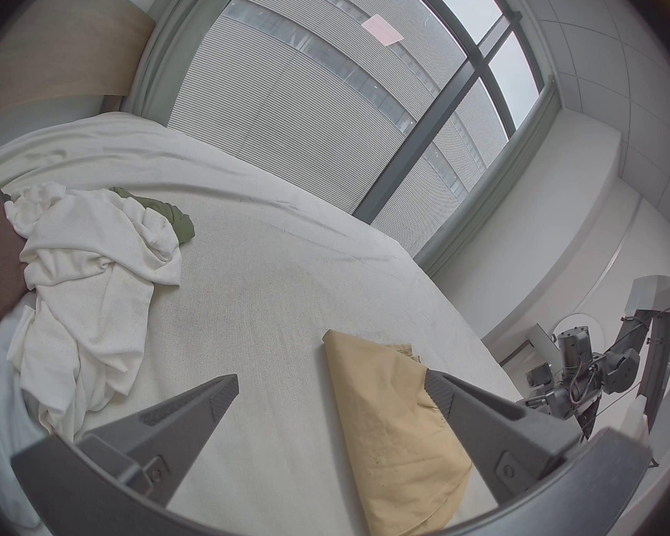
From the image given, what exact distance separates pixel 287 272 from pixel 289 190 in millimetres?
623

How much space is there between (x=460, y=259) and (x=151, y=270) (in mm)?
2087

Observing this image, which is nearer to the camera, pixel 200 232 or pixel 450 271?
pixel 200 232

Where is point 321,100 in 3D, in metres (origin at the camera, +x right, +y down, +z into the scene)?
(-0.068, -0.931, 0.914)

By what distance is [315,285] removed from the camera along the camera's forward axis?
38.0cm

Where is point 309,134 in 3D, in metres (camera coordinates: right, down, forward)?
(-0.139, -0.762, 1.017)

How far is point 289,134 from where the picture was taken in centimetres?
97.6

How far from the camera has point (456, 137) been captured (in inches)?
46.47

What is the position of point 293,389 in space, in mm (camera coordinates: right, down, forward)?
(-45, 134, 196)

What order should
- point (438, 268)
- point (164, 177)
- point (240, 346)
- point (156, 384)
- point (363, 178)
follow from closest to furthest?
point (156, 384)
point (240, 346)
point (164, 177)
point (363, 178)
point (438, 268)

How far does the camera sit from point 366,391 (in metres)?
0.200

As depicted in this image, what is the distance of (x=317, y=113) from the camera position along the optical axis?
37.72 inches

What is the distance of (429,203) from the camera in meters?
1.475

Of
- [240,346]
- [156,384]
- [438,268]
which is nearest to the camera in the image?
[156,384]

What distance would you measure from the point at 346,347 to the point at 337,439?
11.1 centimetres

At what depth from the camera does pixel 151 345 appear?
0.135 meters

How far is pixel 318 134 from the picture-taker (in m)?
1.031

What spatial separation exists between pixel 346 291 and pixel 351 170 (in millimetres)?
1075

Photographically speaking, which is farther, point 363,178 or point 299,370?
point 363,178

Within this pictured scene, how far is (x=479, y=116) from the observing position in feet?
3.622

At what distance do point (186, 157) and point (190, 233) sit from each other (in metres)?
0.423

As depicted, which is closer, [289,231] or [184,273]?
[184,273]

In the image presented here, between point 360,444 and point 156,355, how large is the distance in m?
0.210
